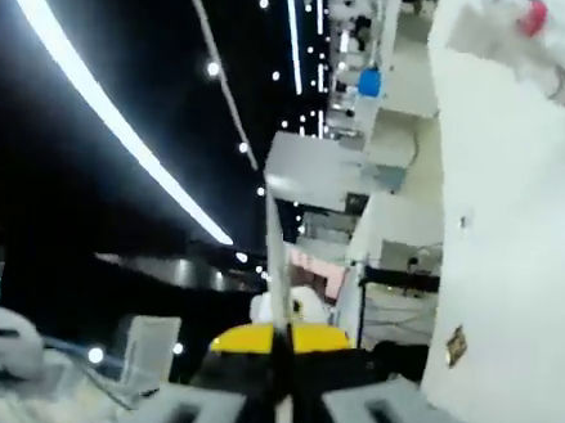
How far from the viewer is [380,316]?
1.624 metres

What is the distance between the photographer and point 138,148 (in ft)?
6.042

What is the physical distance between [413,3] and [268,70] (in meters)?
2.946

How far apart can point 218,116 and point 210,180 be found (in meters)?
0.914

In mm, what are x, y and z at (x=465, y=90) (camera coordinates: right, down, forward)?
(430, -280, 479)

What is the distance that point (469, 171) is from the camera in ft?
1.498

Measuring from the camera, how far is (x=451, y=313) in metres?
0.418

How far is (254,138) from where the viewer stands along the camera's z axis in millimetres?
4638

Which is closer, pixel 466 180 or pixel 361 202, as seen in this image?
pixel 466 180

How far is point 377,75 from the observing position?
102.01 inches

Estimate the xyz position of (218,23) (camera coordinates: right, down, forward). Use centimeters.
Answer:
(-83.3, -240.2, 277.3)

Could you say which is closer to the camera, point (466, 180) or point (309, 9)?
point (466, 180)

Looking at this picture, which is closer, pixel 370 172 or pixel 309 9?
pixel 370 172

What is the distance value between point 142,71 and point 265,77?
2830 millimetres

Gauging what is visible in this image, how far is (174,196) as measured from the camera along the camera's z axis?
2499 millimetres

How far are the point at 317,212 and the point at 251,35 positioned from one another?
3.858m

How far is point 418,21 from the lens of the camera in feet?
7.112

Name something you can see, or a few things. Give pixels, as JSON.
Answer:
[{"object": "table", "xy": [528, 282]}]
